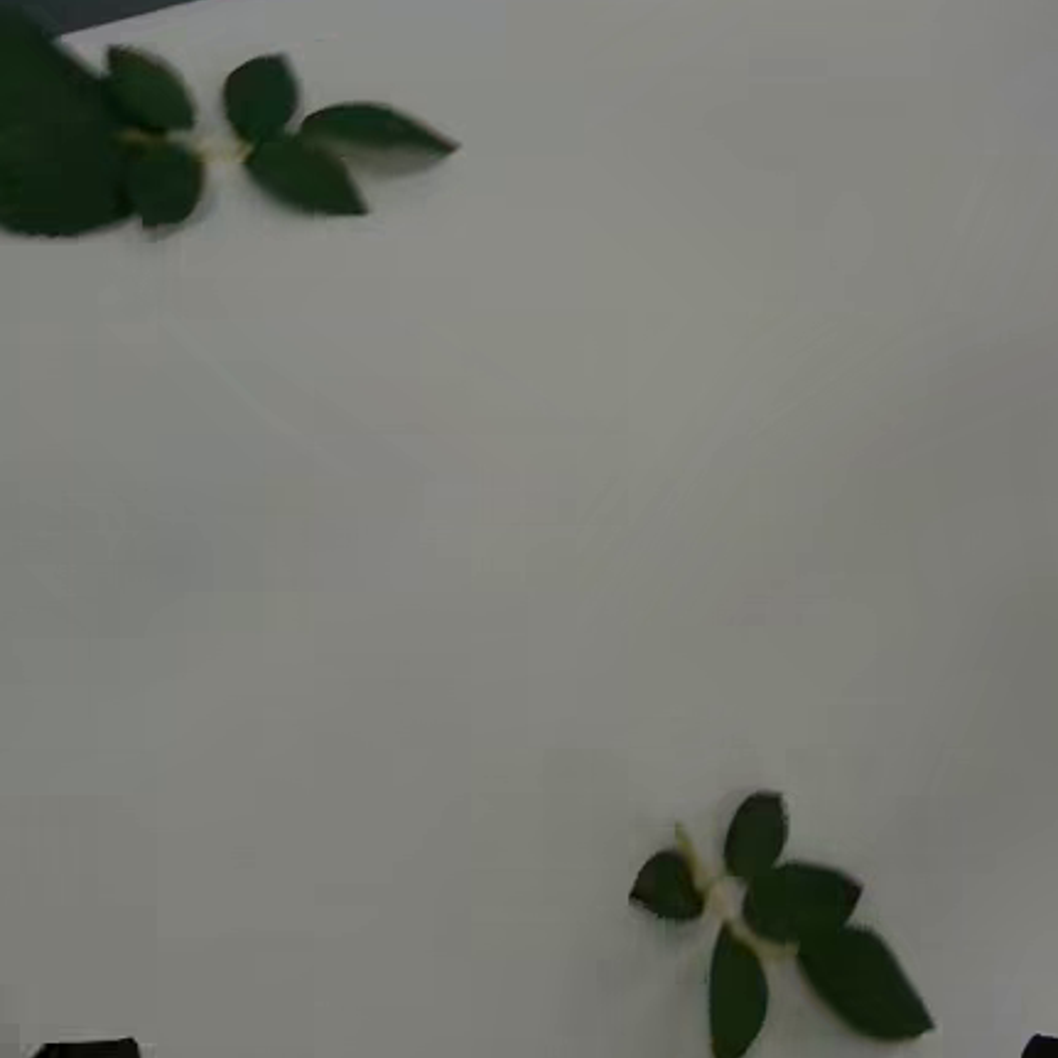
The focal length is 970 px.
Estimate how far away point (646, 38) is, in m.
0.55
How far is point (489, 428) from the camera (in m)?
0.43
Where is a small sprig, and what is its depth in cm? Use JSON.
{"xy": [811, 916], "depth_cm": 39.9}
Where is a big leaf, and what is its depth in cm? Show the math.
Position in the image: (857, 975)
Edge pixels: (830, 934), (896, 1040)
Span in the image = √((896 - 830)² + (1040 - 934)²) = 125 px
True span ≈ 5.0 cm
Distance = focal length × true span / span in the image = 970 × 5.0 / 125 = 38.8 cm
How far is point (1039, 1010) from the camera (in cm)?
42.6
